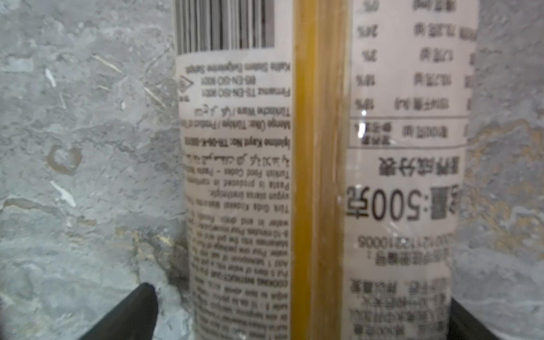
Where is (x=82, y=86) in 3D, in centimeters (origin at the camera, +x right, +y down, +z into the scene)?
(-7.1, -2.9, 9.7)

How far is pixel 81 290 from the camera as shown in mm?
114

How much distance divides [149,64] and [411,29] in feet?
0.28

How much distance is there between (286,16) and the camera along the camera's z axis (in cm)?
6.4

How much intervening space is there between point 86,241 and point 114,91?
5.8cm

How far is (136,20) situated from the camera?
0.296ft

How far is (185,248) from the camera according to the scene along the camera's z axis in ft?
0.35

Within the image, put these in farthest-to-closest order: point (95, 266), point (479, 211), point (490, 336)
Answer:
point (95, 266) → point (479, 211) → point (490, 336)

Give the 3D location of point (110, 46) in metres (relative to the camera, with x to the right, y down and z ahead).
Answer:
(-0.058, -0.042, 0.093)

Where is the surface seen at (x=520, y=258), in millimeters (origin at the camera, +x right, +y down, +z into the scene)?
(90, 30, 93)

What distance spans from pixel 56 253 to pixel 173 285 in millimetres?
50

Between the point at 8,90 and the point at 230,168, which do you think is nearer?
the point at 230,168

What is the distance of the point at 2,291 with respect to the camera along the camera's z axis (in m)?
0.12

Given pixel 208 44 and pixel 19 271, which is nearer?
pixel 208 44

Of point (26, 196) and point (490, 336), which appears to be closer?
point (490, 336)

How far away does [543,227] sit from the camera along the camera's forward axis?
9.0 centimetres

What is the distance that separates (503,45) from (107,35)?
0.14 meters

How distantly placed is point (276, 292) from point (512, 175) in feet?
0.29

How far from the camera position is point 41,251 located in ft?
0.37

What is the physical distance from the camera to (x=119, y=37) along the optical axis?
9.2cm

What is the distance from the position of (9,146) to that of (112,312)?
7.8cm

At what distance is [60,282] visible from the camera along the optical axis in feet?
0.38

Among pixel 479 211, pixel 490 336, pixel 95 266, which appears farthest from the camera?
pixel 95 266
